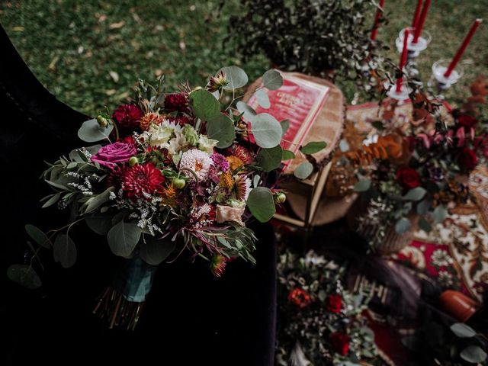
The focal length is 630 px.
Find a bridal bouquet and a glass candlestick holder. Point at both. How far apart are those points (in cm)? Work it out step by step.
Bridal bouquet: pixel (167, 183), depth ≈ 107.0 cm
Glass candlestick holder: pixel (441, 71), depth ≈ 196.9 cm
Difference across the image ≈ 82.9 cm
Depth difference = 196.9 − 107.0 = 89.9 cm
Straight-line distance = √(difference across the image² + depth difference²) = √(82.9² + 89.9²) = 122.3 cm
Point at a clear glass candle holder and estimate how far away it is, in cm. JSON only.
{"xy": [410, 43], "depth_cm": 175.4}
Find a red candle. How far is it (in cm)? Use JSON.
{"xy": [402, 59], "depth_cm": 163.6}
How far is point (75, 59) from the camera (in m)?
2.335
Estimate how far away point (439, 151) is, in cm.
170.5
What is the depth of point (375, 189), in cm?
175.1
